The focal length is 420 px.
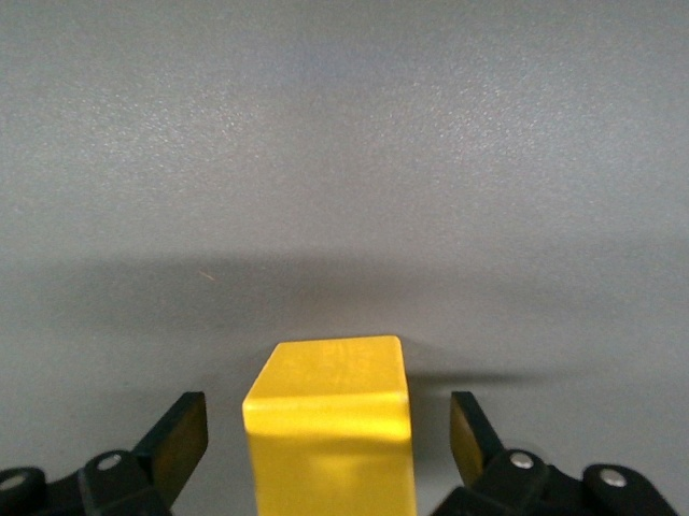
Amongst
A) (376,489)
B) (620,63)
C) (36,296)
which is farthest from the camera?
(36,296)

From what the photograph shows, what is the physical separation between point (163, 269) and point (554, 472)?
149 millimetres

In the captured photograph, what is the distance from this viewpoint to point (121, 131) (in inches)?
6.25

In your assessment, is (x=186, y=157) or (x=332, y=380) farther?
(x=186, y=157)

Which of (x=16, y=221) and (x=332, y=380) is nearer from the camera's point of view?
(x=332, y=380)

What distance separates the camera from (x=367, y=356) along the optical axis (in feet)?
0.470

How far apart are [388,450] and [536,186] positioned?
0.108 metres

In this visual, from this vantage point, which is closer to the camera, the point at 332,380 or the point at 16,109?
the point at 332,380

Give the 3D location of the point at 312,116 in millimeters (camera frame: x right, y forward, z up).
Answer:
(-13, 155, 53)

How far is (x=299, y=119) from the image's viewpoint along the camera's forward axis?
0.155 metres

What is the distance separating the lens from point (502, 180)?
155 millimetres

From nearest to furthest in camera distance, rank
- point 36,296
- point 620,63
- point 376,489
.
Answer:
point 376,489, point 620,63, point 36,296

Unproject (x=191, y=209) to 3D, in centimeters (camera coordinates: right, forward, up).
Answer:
(-6.1, 16.2, 2.0)

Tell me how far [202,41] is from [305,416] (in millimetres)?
137

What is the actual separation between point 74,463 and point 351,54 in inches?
8.10

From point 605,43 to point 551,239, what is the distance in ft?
0.235

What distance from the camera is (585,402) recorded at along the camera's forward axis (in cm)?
16.6

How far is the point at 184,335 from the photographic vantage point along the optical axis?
0.170 meters

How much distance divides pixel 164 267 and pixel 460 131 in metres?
0.126

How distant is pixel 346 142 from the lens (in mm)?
156

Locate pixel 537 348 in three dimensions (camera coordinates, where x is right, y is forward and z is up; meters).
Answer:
(0.075, 0.164, -0.035)

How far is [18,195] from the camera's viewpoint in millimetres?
164

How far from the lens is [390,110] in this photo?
15.4 centimetres
